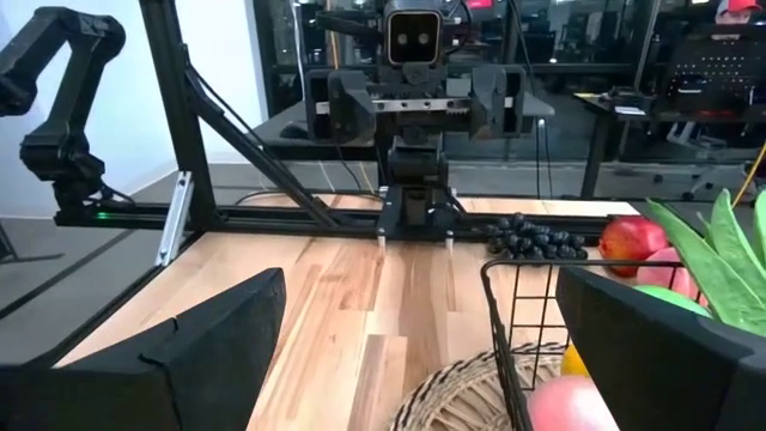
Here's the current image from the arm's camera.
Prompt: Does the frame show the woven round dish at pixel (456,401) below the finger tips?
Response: yes

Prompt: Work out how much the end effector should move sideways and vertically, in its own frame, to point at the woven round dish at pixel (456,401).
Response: right 1.9 in, down 8.6 in

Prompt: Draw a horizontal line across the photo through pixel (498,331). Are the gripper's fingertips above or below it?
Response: above

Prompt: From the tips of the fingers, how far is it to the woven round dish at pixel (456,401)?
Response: 11.0 in

